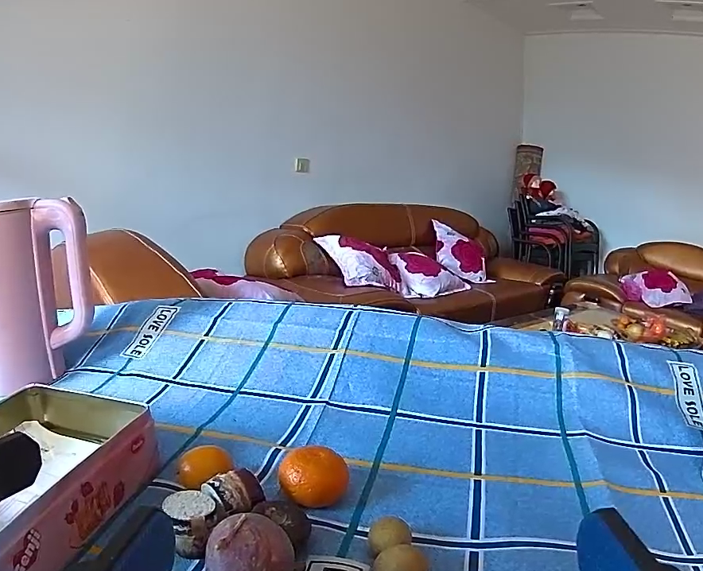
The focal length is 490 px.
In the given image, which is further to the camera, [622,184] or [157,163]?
[622,184]

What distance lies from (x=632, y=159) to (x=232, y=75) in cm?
328.5

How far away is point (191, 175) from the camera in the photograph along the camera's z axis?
2.522 metres

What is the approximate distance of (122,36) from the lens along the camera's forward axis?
211.5cm

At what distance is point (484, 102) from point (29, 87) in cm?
352.5

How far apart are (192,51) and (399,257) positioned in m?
1.681

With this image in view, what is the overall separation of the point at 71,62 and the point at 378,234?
6.777 feet

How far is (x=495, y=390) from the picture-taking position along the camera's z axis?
45.0 cm

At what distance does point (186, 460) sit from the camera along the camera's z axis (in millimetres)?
303

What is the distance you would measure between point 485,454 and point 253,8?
294.4 centimetres

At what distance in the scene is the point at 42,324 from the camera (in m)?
0.480

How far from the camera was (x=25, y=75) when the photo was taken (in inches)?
72.09

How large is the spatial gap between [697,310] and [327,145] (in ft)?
8.828

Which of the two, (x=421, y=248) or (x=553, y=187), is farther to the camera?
(x=553, y=187)

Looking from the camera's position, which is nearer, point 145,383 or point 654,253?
point 145,383

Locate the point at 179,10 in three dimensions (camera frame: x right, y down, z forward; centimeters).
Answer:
(-94.5, -155.7, 228.2)

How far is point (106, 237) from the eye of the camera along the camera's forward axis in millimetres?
1396

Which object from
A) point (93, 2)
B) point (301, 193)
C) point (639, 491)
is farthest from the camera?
point (301, 193)

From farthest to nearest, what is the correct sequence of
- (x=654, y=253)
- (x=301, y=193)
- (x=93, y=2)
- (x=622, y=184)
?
(x=622, y=184) > (x=654, y=253) > (x=301, y=193) > (x=93, y=2)

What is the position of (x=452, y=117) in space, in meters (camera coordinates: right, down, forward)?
(0.807, -1.406, 3.804)

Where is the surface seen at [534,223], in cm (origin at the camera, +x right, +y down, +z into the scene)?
(153.1, -55.9, 391.6)

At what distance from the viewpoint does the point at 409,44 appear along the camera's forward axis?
11.129 feet

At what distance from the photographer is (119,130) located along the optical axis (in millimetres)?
2218
